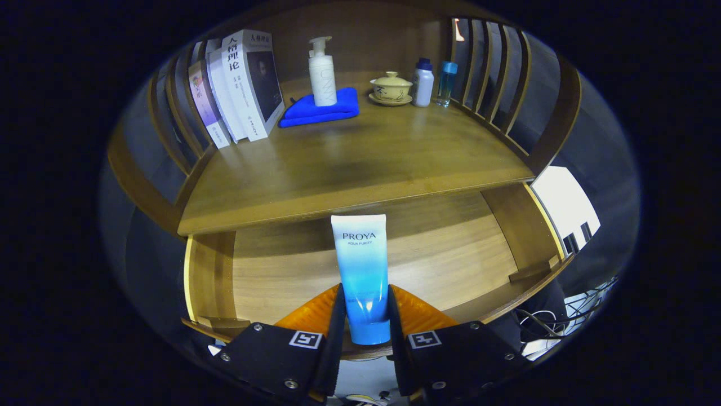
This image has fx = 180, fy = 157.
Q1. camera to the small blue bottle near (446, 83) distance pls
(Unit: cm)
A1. 27.4 centimetres.

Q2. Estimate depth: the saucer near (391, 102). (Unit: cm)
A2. 28.8 centimetres.

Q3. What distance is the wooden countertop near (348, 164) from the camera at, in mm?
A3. 200 millimetres.

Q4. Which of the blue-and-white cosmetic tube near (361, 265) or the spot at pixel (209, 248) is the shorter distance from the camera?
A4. The blue-and-white cosmetic tube near (361, 265).

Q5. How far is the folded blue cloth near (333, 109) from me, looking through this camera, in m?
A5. 0.258 metres.

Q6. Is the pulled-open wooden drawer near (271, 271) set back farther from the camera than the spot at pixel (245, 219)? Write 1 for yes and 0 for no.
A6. 1

